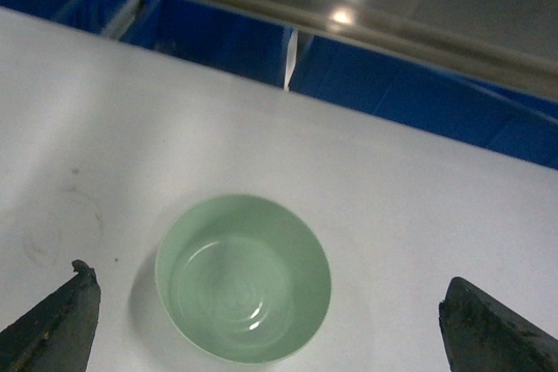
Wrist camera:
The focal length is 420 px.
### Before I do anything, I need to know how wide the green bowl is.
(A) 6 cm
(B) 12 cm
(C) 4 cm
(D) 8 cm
B

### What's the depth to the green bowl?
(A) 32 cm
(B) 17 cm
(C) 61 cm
A

